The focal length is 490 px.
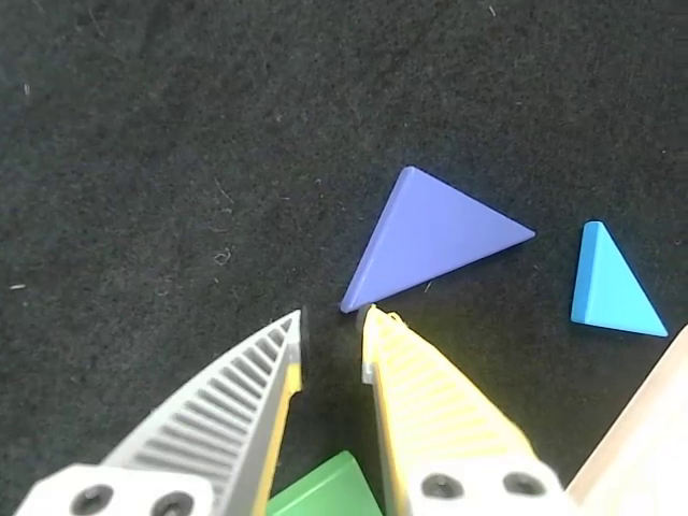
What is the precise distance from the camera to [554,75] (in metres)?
0.165

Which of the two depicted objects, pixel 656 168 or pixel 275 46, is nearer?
pixel 275 46

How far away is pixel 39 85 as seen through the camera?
134 mm

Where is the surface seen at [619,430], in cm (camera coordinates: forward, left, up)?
(17.0, -9.9, -6.2)

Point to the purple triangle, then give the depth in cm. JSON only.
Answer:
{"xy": [430, 238], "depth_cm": 14.9}

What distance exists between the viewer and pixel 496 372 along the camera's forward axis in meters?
0.162

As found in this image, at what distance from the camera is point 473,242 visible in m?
0.151

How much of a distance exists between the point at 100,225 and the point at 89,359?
0.037 m

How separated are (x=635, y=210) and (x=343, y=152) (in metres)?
0.107

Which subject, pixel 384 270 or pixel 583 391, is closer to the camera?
pixel 384 270

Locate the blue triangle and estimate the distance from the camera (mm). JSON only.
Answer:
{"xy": [612, 282], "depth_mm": 161}

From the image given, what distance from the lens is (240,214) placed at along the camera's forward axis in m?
0.145

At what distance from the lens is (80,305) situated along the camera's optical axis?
5.36 inches

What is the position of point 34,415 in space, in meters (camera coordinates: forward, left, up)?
(0.134, 0.081, -0.045)

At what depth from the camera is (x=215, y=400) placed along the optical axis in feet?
0.311

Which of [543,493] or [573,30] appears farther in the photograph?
[573,30]

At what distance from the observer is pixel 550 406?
16.6 centimetres

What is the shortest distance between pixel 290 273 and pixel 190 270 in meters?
0.029
